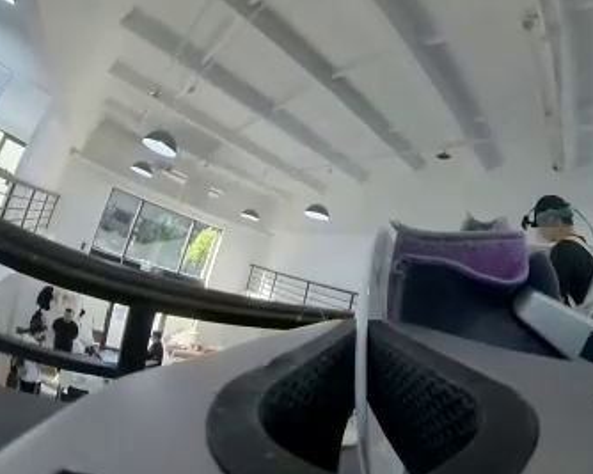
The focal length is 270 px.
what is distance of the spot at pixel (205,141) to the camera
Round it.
641 centimetres
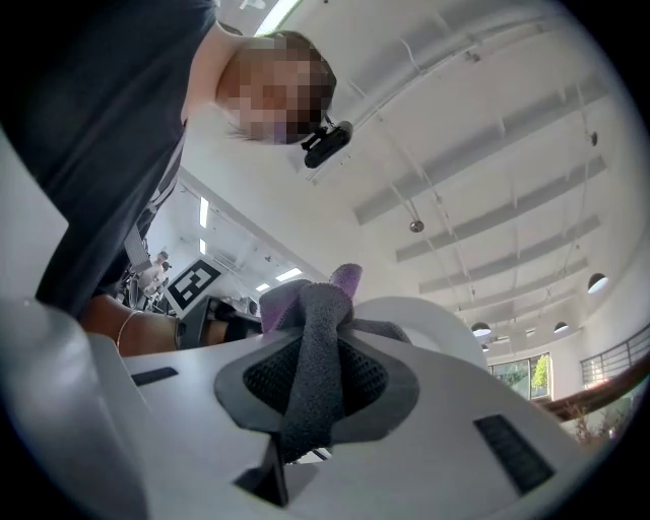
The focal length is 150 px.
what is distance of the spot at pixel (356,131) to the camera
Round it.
168 centimetres
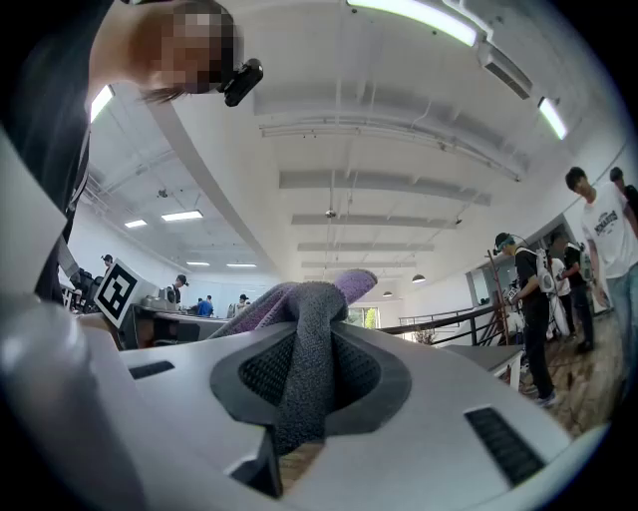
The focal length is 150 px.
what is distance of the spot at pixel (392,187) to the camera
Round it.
291 centimetres
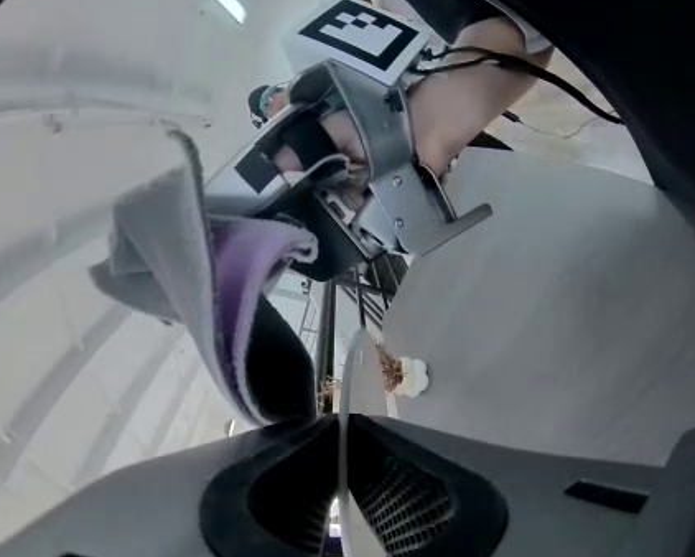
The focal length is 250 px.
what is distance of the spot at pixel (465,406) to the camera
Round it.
48 centimetres
